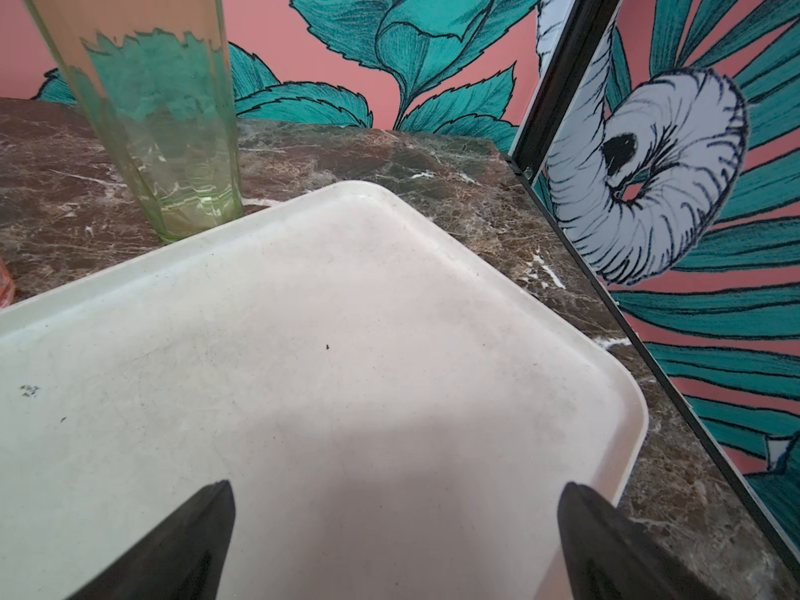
What is the projected distance from the fingertips to the cream tray @ (281, 364) along the approach direction? Answer: approx. 9.8 cm
For alignment with the cream tray @ (281, 364), would you move the gripper left or right? Answer: left
